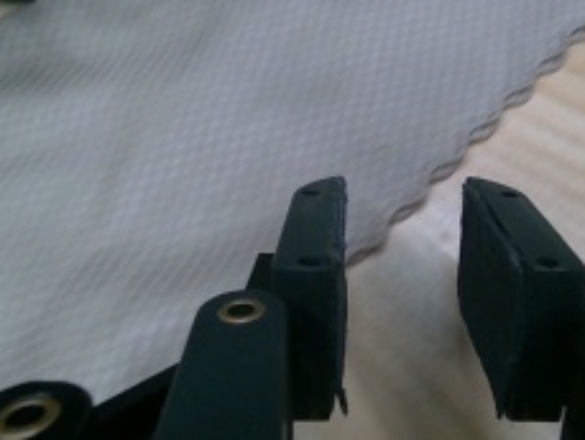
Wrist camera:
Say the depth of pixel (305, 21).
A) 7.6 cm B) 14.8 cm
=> B) 14.8 cm
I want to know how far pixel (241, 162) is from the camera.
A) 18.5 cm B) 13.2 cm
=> B) 13.2 cm
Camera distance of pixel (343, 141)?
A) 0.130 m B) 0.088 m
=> A) 0.130 m
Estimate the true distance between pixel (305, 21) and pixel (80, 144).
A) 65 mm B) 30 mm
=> A) 65 mm
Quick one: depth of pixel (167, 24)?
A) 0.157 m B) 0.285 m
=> A) 0.157 m
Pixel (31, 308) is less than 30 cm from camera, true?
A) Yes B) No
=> A) Yes
